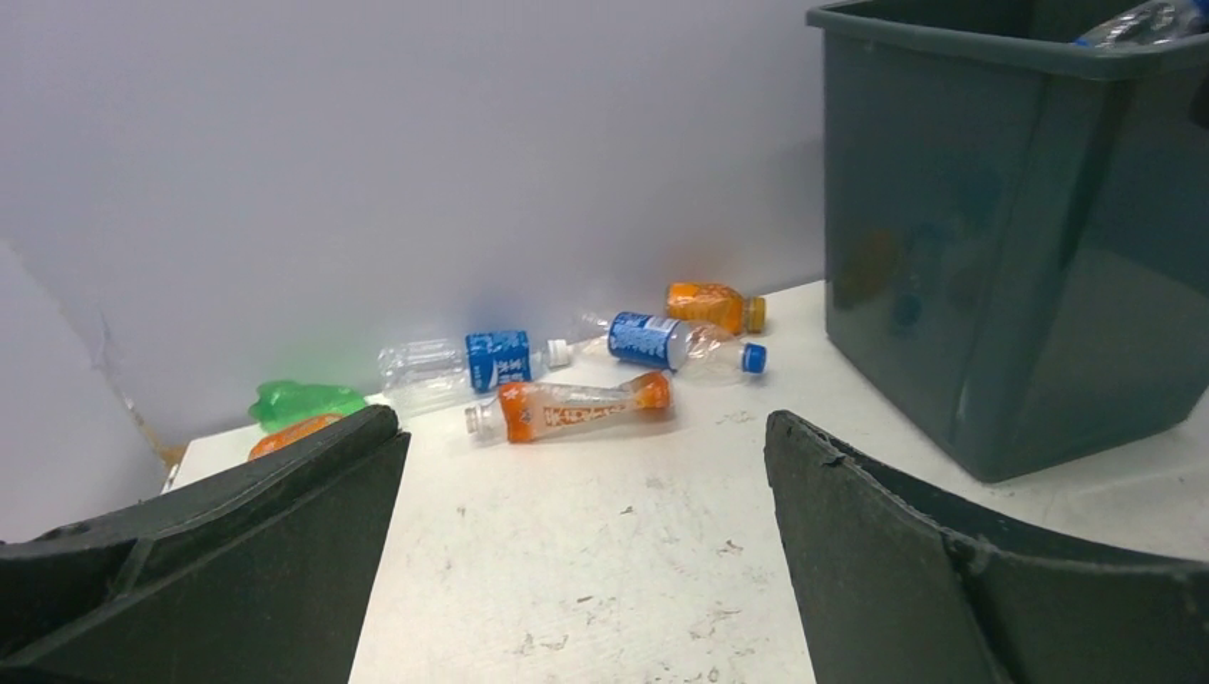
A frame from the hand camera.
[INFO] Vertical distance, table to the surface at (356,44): 14 inches
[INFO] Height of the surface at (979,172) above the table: 10 inches
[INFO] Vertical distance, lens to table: 17 inches
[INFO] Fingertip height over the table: 13 inches
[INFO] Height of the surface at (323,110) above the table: 13 inches
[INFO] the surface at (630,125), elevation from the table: 10 inches
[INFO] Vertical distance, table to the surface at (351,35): 15 inches
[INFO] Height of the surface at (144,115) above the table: 14 inches
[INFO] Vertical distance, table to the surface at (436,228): 7 inches
